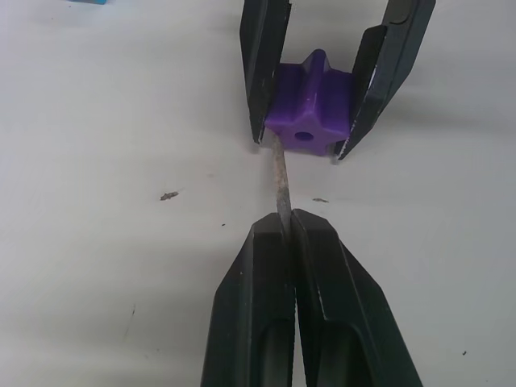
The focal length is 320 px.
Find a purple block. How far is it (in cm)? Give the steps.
Location: (309, 113)
Endpoints: (303, 148), (322, 50)
Span in pixels = sqrt((322 - 303)^2 + (148 - 50)^2) = 100 px
Actual span ≈ 3.8 cm
Distance = focal length * actual span / span in pixels = 320 * 3.8 / 100 = 12.2 cm
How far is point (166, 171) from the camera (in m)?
0.13
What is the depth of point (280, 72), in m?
0.13
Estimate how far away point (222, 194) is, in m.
0.12
